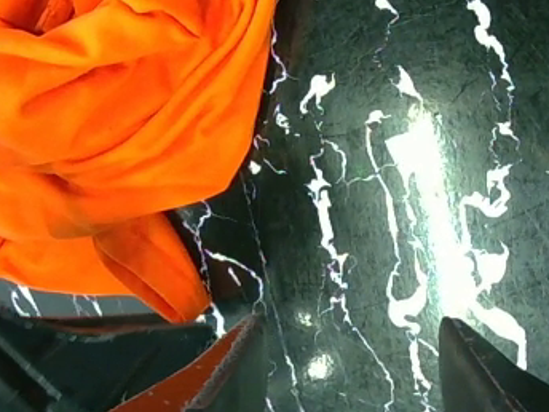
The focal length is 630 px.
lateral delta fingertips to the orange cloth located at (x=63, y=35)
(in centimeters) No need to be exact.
Left 12 centimeters.

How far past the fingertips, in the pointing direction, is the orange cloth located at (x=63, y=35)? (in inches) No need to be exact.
6 inches.

